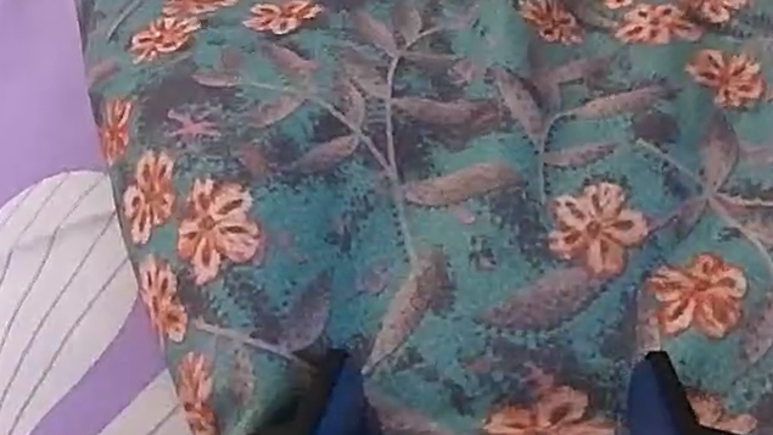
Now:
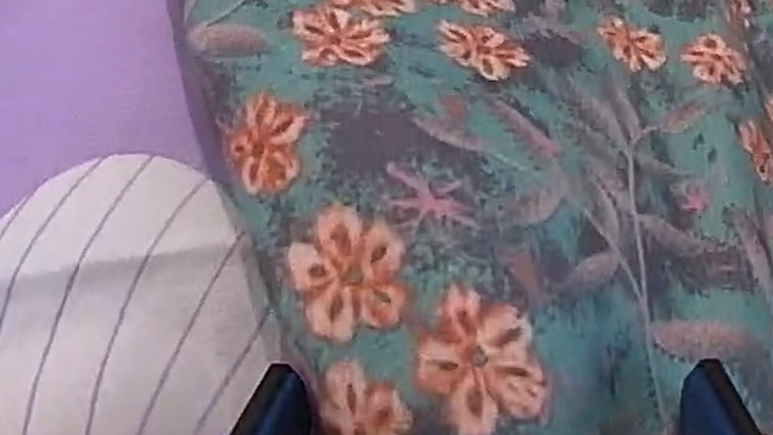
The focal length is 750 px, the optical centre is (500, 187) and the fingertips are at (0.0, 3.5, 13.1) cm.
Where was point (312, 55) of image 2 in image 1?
[140, 58]
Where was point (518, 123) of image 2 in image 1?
[284, 57]
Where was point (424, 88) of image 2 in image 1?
[211, 53]
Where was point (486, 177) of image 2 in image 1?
[236, 100]
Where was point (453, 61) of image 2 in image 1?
[250, 29]
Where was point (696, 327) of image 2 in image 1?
[456, 177]
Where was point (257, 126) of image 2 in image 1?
[112, 120]
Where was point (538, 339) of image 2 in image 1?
[257, 205]
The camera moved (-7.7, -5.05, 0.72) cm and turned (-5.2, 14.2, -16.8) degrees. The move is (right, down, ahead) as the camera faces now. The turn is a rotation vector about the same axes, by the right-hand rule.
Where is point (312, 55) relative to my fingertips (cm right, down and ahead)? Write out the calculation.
Match in image 1: (140, 58)
Lens distortion: too large to triangulate
Depth by eye ≈ 13.0 cm
Right of the camera ≈ -3.4 cm
Down from the camera ≈ -2.4 cm
From the fingertips = (right, down, depth) − fingertips = (-3.4, -2.4, 13.0) − (0.0, 3.5, 13.1) = (-3.4, -5.9, -0.1) cm
Would closing now pinch that exact spot? no
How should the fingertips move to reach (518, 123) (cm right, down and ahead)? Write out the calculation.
Match in image 1: (284, 57)
Lens distortion: small
Without the rotation = (284, 57) rotated by (5.2, -14.2, 16.8) degrees = (123, -126)
Parallax in x = 123 − 518 = -395 px
Pixels from centre = 123 − 500 = -377 px
Depth = (focal length × move right − pixels from centre × move ahead) / parallax = (750 × (-7.7) − (-377) × 0.72) / (-395) = (-5775 − (-271.44)) / (-395) = -5503.56 / (-395) = 13.9 cm
Right of the camera = (x − centre x) × depth / focal length = (518 − 500) × 13.9 / 750 = 0.3 cm
Down from the camera = (y − centre y) × depth / focal length = (123 − 187) × 13.9 / 750 = -1.2 cm
From the fingertips = (right, down, depth) − fingertips = (0.3, -1.2, 13.9) − (0.0, 3.5, 13.1) = (0.3, -4.7, 0.8) cm
Would closing now pinch that exact spot? no
